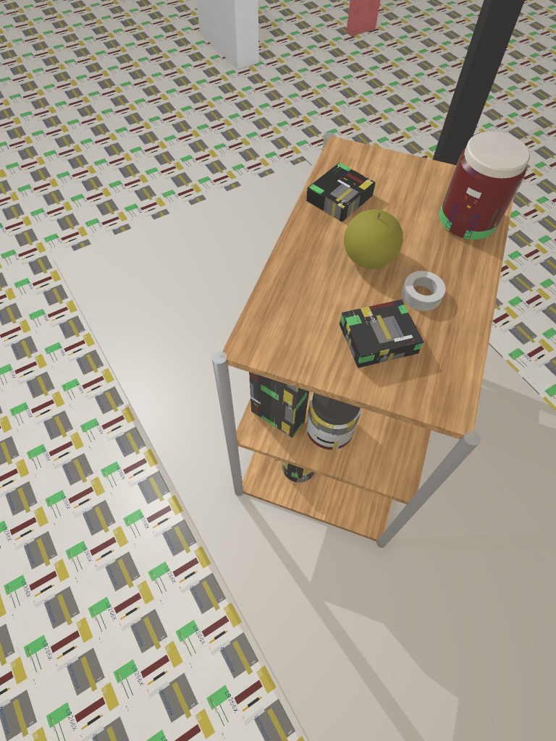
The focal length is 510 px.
I need to know: is the box seen at column 340, row 192 over 100 centimetres from the camera? Answer yes or no. Answer: no
What's the distance from my viewpoint to the spot at column 220, row 291 (cm)? No need to be exact. Leave out the unit. Answer: 138
How far does the spot at column 247, row 367 lie from the point of view of this shot (cm)? No need to be exact. Leave out the unit. Answer: 63
What is the direct line distance between the spot at column 263, row 325 and the box seen at column 340, row 192 (cm)? No need to be exact. Leave out the unit. Answer: 25
How far is the spot at column 260, row 491 from where the picture was taken (cm)? No need to be exact. Leave out the unit. Answer: 108
camera to the jar seen at column 331, row 422 distance pls
Give it in cm. No need to be exact. Leave out the unit. Answer: 76
